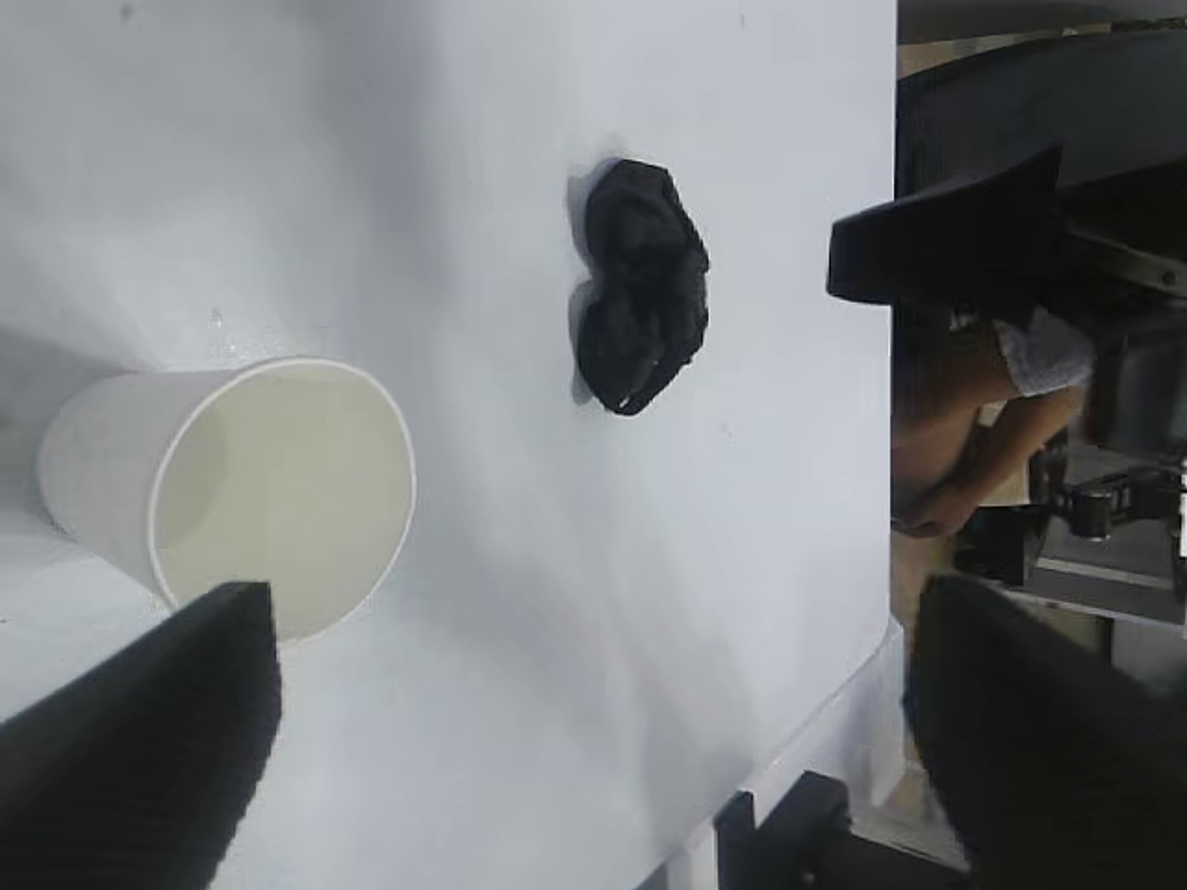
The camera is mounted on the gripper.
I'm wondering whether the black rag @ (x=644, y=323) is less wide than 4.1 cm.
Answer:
no
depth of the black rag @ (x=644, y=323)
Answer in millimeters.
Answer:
Close to 417 mm.
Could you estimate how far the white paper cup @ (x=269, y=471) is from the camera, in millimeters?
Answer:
About 275 mm from the camera.
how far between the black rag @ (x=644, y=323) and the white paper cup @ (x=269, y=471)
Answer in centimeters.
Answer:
Roughly 19.4 cm in a straight line.
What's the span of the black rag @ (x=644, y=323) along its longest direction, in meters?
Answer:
Estimated 0.116 m.
